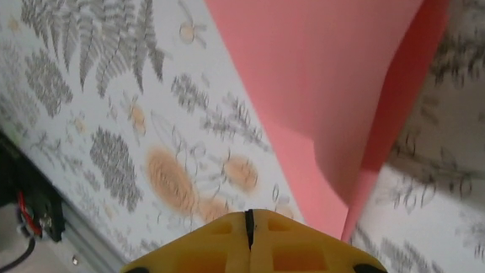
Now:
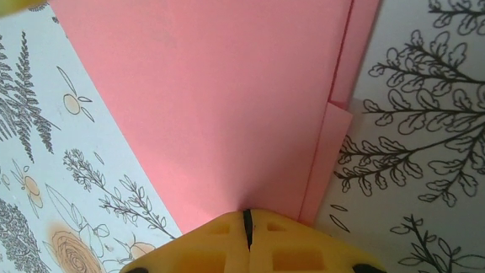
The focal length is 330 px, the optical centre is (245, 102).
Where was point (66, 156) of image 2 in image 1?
[175, 83]
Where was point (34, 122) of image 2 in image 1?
[148, 55]
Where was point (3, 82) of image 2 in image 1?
[126, 21]
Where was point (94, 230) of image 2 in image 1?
[191, 151]
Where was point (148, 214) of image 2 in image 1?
[245, 130]
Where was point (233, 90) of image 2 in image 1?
[341, 3]
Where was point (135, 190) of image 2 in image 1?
[236, 108]
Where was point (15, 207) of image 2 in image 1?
[119, 137]
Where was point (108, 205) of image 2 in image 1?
[207, 125]
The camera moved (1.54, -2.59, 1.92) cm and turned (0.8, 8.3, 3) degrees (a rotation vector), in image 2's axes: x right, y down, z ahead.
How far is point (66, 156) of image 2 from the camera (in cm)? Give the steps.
Match in image 1: (175, 83)
Lens distortion: small
Without the rotation = (175, 83) rotated by (-0.8, -8.3, -3) degrees = (122, 92)
Shift in y = 92 - 156 = -64 px
Pixels from centre = 92 - 102 = -10 px
Depth = (focal length * move down - pixels from centre * move ahead) / shift = (330 * (-2.59) - (-10) * 1.92) / (-64) = (-854.7 - (-19.2)) / (-64) = -835.5 / (-64) = 13.1 cm
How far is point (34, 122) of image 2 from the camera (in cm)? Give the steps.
Match in image 1: (148, 55)
Lens distortion: small
Without the rotation = (148, 55) rotated by (-0.8, -8.3, -3) degrees = (91, 64)
Shift in y = 64 - 122 = -58 px
Pixels from centre = 64 - 102 = -38 px
Depth = (focal length * move down - pixels from centre * move ahead) / shift = (330 * (-2.59) - (-38) * 1.92) / (-58) = (-854.7 - (-72.96)) / (-58) = -781.74 / (-58) = 13.5 cm
